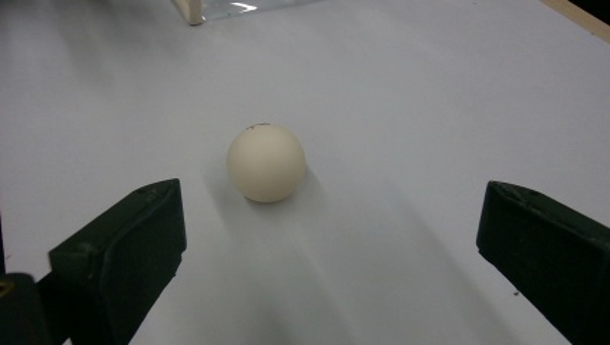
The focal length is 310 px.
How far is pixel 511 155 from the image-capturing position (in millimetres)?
208

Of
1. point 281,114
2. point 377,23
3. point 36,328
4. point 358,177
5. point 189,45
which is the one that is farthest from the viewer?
point 377,23

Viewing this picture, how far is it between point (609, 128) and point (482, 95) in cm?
9.6

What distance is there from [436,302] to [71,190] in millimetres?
191

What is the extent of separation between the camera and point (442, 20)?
297mm

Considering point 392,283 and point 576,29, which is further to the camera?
point 576,29

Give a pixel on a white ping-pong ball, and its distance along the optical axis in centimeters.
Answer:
(265,161), 14.3 centimeters

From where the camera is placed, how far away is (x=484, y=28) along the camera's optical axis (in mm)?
298

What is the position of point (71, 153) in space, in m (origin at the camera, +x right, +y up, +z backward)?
(-0.129, 0.011, -0.172)

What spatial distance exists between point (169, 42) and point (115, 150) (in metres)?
0.10

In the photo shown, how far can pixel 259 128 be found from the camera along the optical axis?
0.491 ft

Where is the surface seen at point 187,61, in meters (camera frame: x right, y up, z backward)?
(-0.084, 0.080, -0.224)

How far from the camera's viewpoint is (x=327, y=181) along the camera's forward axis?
18.0 cm

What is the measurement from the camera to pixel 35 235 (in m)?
0.15

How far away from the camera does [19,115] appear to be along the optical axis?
182 millimetres

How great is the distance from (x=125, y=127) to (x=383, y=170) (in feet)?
0.51

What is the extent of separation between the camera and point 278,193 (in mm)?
152

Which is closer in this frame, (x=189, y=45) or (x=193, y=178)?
(x=193, y=178)
